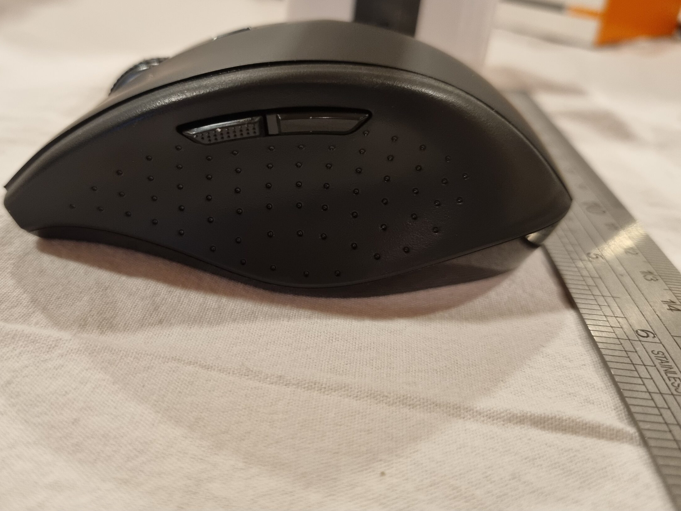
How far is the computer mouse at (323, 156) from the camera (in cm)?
13.3
